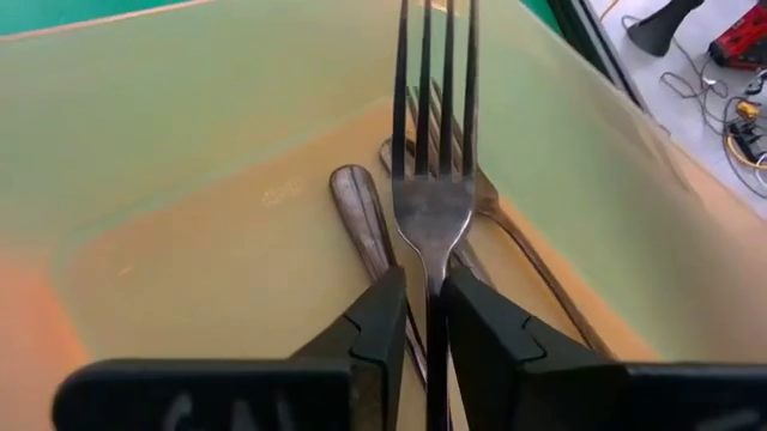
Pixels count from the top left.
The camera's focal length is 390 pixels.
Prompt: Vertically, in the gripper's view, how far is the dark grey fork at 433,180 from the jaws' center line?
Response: 28 millimetres up

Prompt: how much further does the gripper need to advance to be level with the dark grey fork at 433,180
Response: 8 millimetres

